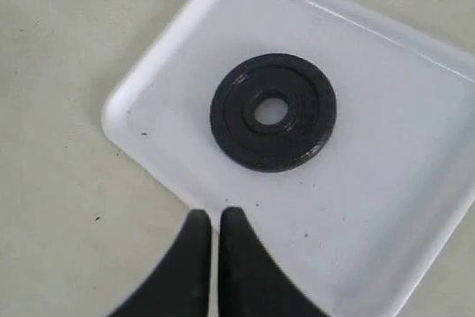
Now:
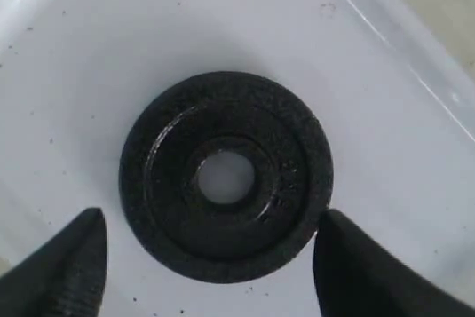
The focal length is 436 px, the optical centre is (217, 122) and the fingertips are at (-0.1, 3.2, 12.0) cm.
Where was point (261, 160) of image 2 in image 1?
[288, 95]
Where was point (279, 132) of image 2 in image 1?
[297, 79]
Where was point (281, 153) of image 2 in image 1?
[300, 90]
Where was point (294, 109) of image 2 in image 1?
[303, 65]
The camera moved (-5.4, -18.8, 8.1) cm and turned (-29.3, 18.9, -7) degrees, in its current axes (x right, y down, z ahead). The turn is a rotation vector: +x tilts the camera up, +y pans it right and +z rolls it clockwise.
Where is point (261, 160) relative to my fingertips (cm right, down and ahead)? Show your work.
Match in image 1: (288, 95)
Lens distortion: small
With the camera's turn undone = (288, 95) rotated by (29.3, -18.9, 7) degrees = (159, -159)
Parallax in y = -159 - 160 = -319 px
Pixels from centre = -159 - 122 = -281 px
Depth = (focal length * move down - pixels from centre * move ahead) / parallax = (436 * (-18.8) - (-281) * 8.1) / (-319) = (-8196.8 - (-2276.1)) / (-319) = -5920.7 / (-319) = 18.6 cm
Right of the camera = (x - centre x) * depth / focal length = (261 - 217) * 18.6 / 436 = 1.9 cm
Down from the camera = (y - centre y) * depth / focal length = (160 - 122) * 18.6 / 436 = 1.6 cm
From the fingertips = (right, down, depth) - fingertips = (1.9, 1.6, 18.6) - (-0.1, 3.2, 12.0) = (2.0, -1.6, 6.6) cm
Is that point where the fingertips would close? no
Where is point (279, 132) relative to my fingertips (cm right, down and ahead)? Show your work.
Match in image 1: (297, 79)
Lens distortion: small
With the camera's turn undone = (297, 79) rotated by (29.3, -18.9, 7) degrees = (172, -179)
Parallax in y = -179 - 132 = -311 px
Pixels from centre = -179 - 122 = -301 px
Depth = (focal length * move down - pixels from centre * move ahead) / parallax = (436 * (-18.8) - (-301) * 8.1) / (-311) = (-8196.8 - (-2438.1)) / (-311) = -5758.7 / (-311) = 18.5 cm
Right of the camera = (x - centre x) * depth / focal length = (279 - 217) * 18.5 / 436 = 2.6 cm
Down from the camera = (y - centre y) * depth / focal length = (132 - 122) * 18.5 / 436 = 0.4 cm
From the fingertips = (right, down, depth) - fingertips = (2.6, 0.4, 18.5) - (-0.1, 3.2, 12.0) = (2.7, -2.8, 6.5) cm
Is that point where the fingertips would close? no
